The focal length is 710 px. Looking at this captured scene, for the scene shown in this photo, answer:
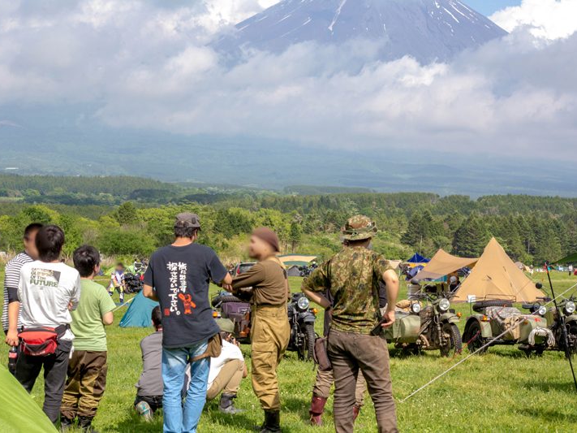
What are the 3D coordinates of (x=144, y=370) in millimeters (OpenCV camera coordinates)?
(-1430, 1536, 7116)

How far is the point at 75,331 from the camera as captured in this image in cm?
626

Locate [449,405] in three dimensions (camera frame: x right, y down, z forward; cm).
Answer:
(179, 210, 794)

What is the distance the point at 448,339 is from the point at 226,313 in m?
3.84

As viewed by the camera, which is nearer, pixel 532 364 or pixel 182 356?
pixel 182 356

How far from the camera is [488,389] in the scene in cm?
906

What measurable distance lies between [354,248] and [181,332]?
1.53 metres

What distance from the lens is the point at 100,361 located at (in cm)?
635

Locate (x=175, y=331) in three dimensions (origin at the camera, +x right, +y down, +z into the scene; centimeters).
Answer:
(-90, 91, 568)

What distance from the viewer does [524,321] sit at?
1235 centimetres

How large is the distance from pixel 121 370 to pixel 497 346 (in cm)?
730

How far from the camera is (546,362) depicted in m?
11.6

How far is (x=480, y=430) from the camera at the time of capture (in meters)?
6.77

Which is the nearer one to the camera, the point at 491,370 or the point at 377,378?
the point at 377,378

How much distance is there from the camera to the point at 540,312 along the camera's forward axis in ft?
40.9

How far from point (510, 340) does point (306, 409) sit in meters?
6.04

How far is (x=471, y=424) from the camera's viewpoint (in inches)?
276

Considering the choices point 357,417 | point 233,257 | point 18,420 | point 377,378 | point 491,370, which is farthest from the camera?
point 233,257

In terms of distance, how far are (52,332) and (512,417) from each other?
4.65m

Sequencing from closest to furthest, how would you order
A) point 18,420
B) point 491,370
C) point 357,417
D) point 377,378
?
point 18,420 → point 377,378 → point 357,417 → point 491,370

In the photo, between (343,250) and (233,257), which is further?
(233,257)

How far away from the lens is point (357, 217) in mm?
5907

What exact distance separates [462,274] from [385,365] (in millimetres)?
44164
